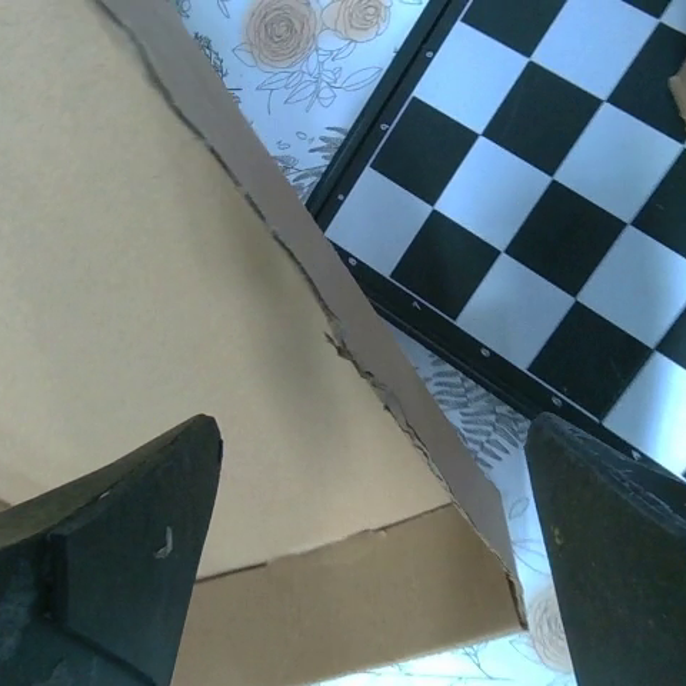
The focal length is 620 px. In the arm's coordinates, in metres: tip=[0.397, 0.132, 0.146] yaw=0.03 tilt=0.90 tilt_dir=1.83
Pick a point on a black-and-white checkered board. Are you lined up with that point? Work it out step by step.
Black-and-white checkered board: pixel (532, 206)
Where the gripper would land if it went straight down: (459, 387)
Offset right in the image ≈ 0.034 m
Offset up in the image ≈ 0.077 m
Image right, in the arm's axes = (cos(yaw), sin(yaw)) = (cos(0.03), sin(0.03)) = (1.000, 0.030)
Image up, in the arm's axes = (-sin(yaw), cos(yaw)) = (-0.030, 1.000)
Move = offset right × image right + offset up × image up = 0.034 × (1.000, 0.030) + 0.077 × (-0.030, 1.000) = (0.032, 0.078) m
Target = tip + move = (0.397, 0.132) + (0.032, 0.078) = (0.429, 0.210) m
Distance to move = √(0.032² + 0.078²) = 0.084 m
Lined up (within 0.02 m)? 0.084 ≥ 0.02, so no
